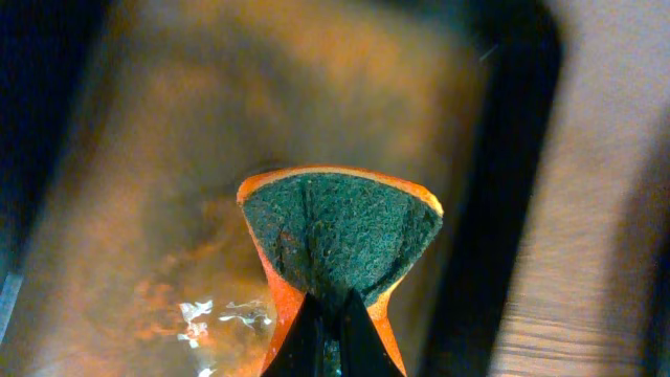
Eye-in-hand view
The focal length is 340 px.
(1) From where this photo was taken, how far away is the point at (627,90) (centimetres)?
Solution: ~19.3 cm
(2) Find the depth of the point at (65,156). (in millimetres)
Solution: ~133 mm
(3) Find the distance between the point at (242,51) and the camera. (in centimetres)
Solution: ~14.7 cm
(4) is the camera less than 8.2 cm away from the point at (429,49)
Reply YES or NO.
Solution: NO
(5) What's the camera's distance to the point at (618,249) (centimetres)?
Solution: ~19.0 cm
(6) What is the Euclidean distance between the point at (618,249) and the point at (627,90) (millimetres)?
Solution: ~91 mm
